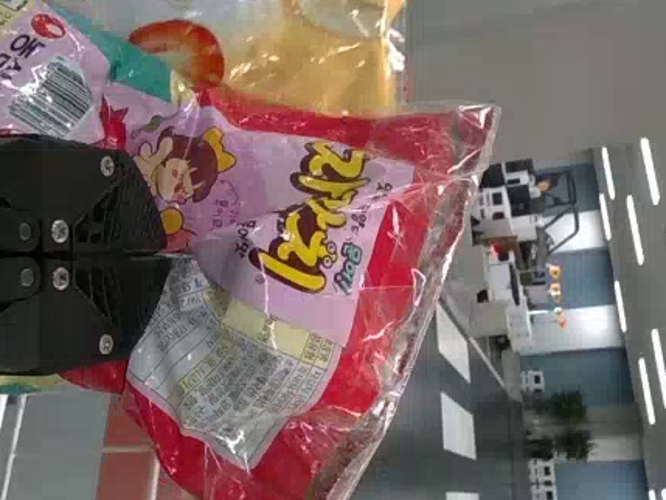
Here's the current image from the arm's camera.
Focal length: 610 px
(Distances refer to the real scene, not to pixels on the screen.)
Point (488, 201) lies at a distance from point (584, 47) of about five hundred eighty-three centimetres.
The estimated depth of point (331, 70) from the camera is twenty-six centimetres.
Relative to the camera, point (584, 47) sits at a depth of one hundred seventy-four centimetres.
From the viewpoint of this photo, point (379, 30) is twenty-seven centimetres away.
